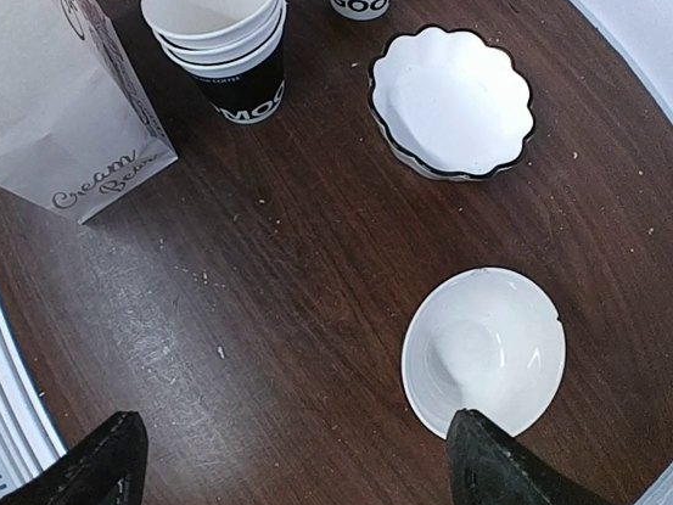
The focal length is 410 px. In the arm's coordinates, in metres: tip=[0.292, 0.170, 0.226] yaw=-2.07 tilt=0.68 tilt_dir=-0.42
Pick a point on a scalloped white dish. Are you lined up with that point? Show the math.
Scalloped white dish: pixel (449, 96)
Where the gripper would land if lowered straight down: (314, 366)
Offset right in the image ≈ 0.126 m
Offset up in the image ≈ 0.217 m
Image right, in the arm's axes = (cos(yaw), sin(yaw)) = (cos(-2.07), sin(-2.07)) = (-0.479, -0.878)
Image up, in the arm's axes = (-sin(yaw), cos(yaw)) = (0.878, -0.479)
Move = offset right × image right + offset up × image up = 0.126 × (-0.479, -0.878) + 0.217 × (0.878, -0.479) = (0.130, -0.215) m
Goal = tip + move = (0.292, 0.170) + (0.130, -0.215) = (0.422, -0.045) m
Length of the move = √(0.130² + (-0.215)²) = 0.251 m
Lined up (within 0.02 m)? 0.251 ≥ 0.02, so no
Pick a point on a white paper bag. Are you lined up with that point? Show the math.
White paper bag: pixel (17, 84)
Where the gripper would land if lowered straight down: (314, 366)
Offset right in the image ≈ -0.146 m
Offset up in the image ≈ 0.147 m
Image right, in the arm's axes = (cos(yaw), sin(yaw)) = (cos(-2.07), sin(-2.07)) = (-0.479, -0.878)
Image up, in the arm's axes = (-sin(yaw), cos(yaw)) = (0.878, -0.479)
Move = offset right × image right + offset up × image up = -0.146 × (-0.479, -0.878) + 0.147 × (0.878, -0.479) = (0.199, 0.058) m
Goal = tip + move = (0.292, 0.170) + (0.199, 0.058) = (0.491, 0.228) m
Length of the move = √(0.199² + 0.058²) = 0.207 m
Lined up (within 0.02 m)? 0.207 ≥ 0.02, so no
